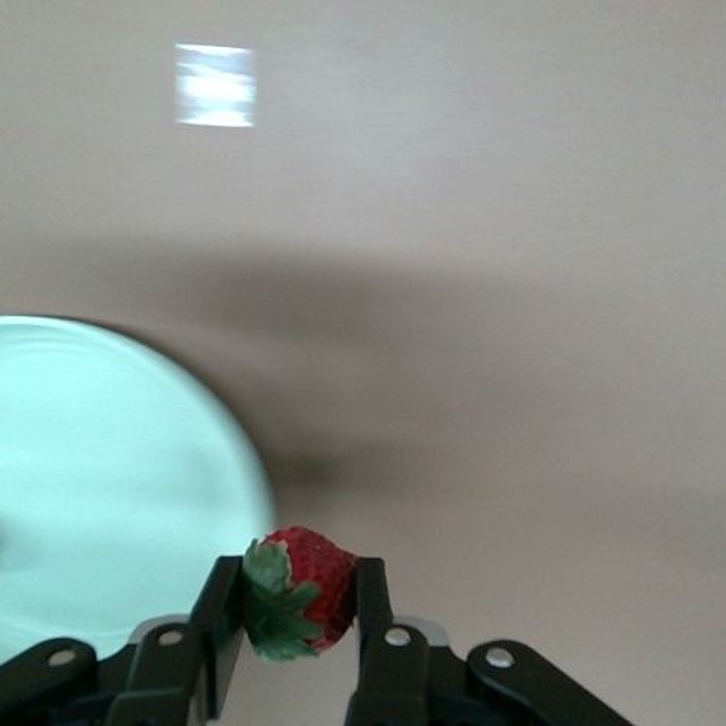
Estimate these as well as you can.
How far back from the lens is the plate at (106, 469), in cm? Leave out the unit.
28.3
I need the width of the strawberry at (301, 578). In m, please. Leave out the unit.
0.027
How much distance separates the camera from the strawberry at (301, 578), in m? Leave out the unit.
0.141
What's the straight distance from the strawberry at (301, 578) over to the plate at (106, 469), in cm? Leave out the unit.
17.5
